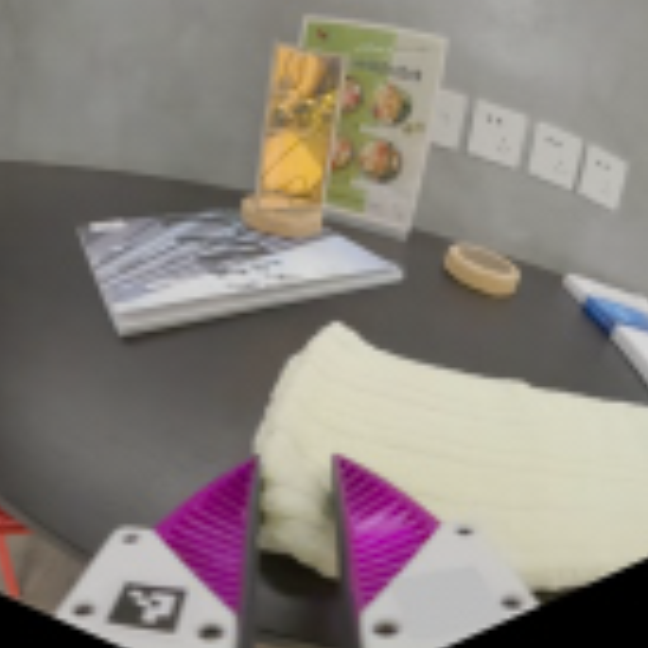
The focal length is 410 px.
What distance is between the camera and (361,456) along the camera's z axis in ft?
0.696

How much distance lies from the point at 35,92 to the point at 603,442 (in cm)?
111.1

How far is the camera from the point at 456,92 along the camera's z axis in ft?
1.763

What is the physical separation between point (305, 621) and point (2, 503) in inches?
6.21

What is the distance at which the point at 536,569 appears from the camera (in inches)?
6.08

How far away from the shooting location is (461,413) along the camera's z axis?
0.258m

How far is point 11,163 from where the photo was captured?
0.707 meters

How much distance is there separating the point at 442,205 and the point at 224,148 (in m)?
0.374

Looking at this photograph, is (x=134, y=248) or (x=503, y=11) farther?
(x=503, y=11)

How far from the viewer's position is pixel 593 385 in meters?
0.338

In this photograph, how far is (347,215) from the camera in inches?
23.96

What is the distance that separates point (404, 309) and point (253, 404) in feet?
0.669

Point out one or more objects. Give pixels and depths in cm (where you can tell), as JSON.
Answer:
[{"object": "pale yellow towel", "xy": [522, 437], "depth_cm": 24.4}, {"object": "upright picture card", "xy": [347, 130]}, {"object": "flat magazine", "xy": [229, 262], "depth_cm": 39.2}, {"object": "dark table", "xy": [16, 342], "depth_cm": 23.7}]

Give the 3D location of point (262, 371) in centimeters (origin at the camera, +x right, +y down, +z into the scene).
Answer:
(-4.1, 3.2, 27.7)

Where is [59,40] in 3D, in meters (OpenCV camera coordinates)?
(-0.549, -0.602, 0.580)

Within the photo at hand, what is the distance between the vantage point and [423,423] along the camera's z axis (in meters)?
0.243

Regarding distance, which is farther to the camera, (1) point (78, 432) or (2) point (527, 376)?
(2) point (527, 376)

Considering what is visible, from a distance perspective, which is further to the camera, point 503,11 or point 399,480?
point 503,11
